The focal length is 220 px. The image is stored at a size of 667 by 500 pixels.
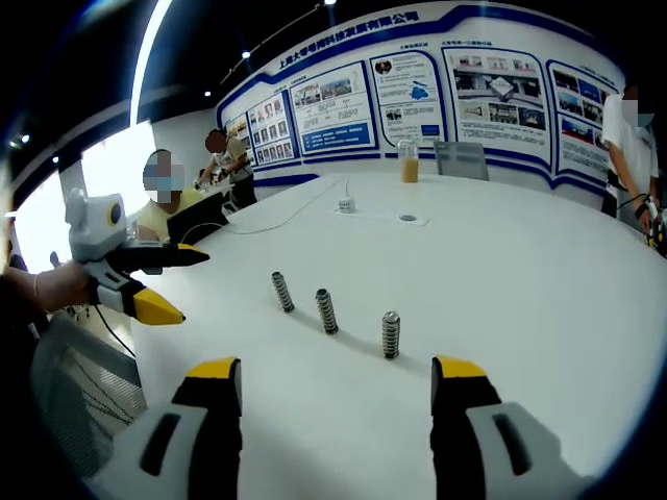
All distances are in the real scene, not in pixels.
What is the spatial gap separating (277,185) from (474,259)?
3.668m

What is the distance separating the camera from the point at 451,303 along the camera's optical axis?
0.244 meters

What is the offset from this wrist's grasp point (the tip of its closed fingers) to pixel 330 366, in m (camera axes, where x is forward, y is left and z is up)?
(0.076, 0.011, -0.047)

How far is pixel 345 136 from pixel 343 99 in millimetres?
473

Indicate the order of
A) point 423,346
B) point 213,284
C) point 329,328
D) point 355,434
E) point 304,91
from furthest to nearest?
point 304,91 → point 213,284 → point 329,328 → point 423,346 → point 355,434

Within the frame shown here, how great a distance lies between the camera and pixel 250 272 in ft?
1.275

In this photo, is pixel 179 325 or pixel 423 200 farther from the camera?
pixel 423 200

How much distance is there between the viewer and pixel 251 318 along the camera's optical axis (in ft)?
0.913

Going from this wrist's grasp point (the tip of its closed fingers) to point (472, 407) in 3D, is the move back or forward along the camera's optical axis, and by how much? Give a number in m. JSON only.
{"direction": "back", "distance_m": 0.074}

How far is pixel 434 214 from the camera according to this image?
0.499m

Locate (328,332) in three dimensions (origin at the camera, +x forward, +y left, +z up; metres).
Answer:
(0.240, 0.010, -0.086)

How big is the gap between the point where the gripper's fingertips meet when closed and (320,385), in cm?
8.5

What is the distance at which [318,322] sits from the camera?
0.258m

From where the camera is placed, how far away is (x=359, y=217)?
1.792ft

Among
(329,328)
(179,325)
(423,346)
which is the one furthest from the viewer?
(179,325)

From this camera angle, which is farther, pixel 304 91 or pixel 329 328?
pixel 304 91

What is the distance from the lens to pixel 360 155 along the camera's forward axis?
2337 millimetres

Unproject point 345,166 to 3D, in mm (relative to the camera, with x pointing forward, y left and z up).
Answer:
(2543, -96, 1130)

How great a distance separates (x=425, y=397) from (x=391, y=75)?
243.8cm

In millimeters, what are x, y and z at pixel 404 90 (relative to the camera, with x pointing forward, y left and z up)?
(1596, -651, 1627)

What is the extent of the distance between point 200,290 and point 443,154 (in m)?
1.719

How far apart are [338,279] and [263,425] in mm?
228

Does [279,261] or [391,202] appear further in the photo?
[391,202]

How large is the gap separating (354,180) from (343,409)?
0.953m

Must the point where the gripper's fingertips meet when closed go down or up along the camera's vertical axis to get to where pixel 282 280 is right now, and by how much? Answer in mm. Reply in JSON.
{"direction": "up", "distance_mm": 33}

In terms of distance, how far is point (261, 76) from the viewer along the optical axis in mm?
2410

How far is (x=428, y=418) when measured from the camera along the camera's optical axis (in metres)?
0.135
